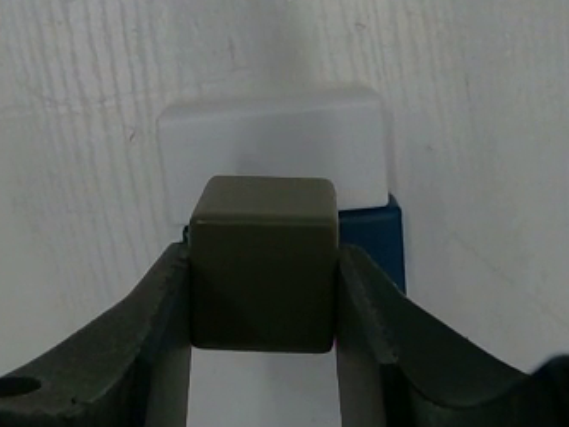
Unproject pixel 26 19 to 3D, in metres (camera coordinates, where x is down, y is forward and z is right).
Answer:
(-0.051, 0.173, -0.068)

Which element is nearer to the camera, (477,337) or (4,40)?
(4,40)

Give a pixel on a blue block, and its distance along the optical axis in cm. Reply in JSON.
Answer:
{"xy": [378, 234], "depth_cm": 18.1}

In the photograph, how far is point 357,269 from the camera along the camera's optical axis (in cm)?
12.3

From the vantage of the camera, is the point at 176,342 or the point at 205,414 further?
the point at 205,414

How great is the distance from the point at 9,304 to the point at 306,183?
103 millimetres

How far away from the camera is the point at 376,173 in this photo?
0.176m

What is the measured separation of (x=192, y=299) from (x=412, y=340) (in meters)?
0.058

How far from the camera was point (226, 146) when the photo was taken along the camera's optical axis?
0.172 metres

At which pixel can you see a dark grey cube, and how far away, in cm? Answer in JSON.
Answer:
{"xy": [262, 282], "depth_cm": 13.4}

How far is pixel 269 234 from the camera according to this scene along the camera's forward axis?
0.430 feet

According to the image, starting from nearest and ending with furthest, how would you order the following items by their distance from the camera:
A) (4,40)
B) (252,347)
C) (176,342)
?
1. (176,342)
2. (252,347)
3. (4,40)

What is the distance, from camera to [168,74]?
0.587 ft

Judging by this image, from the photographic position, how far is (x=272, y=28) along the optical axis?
0.576 feet

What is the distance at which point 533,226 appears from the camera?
19.5cm

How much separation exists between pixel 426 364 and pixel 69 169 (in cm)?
13.5

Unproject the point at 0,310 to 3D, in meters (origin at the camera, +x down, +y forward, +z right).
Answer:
(0.028, 0.200, -0.084)

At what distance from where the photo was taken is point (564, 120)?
0.185 metres

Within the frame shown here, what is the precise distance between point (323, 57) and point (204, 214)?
0.067 meters

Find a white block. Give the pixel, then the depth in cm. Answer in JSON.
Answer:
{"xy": [270, 135], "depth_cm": 17.2}
